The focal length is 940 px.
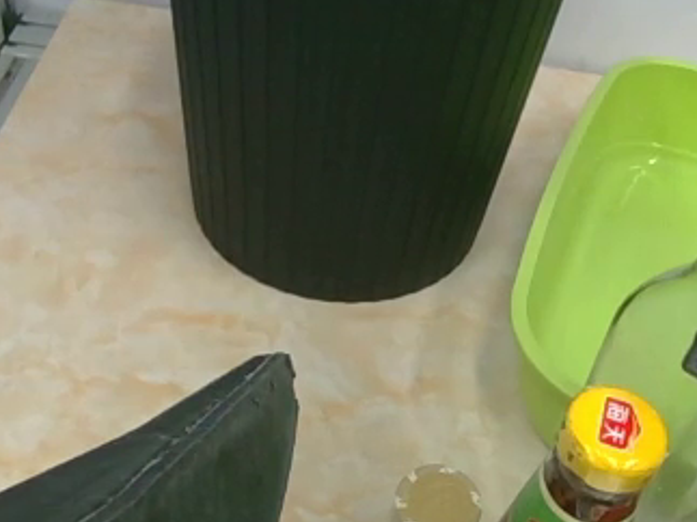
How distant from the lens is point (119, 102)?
26.76 inches

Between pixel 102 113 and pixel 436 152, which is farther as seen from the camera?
pixel 102 113

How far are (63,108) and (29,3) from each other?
0.537 feet

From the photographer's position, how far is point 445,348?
0.541 m

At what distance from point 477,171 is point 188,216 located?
0.620 ft

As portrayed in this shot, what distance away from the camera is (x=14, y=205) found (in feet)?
1.949

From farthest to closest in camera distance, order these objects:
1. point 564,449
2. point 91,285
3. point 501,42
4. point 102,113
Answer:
point 102,113
point 91,285
point 501,42
point 564,449

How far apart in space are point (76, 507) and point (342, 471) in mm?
394

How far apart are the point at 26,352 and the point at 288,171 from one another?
16.5cm

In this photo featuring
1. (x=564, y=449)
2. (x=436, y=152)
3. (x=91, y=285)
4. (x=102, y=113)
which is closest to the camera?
(x=564, y=449)

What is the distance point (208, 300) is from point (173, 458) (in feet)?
1.478

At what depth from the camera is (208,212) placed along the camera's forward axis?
1.853 ft

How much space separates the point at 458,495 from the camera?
0.294m

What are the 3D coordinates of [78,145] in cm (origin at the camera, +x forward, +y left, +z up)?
(64.1, 17.1, 7.5)

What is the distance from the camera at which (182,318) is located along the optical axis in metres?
0.540

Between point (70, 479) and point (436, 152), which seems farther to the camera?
point (436, 152)

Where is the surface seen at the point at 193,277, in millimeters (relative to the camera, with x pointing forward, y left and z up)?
(564, 87, -9)

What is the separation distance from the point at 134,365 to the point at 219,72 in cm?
16.0

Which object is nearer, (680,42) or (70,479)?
(70,479)

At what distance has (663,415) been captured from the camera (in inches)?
12.09

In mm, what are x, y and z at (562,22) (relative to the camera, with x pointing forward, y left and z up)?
(760, -178, 199)

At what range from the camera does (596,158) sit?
64.4 cm

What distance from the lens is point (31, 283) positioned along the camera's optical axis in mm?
549
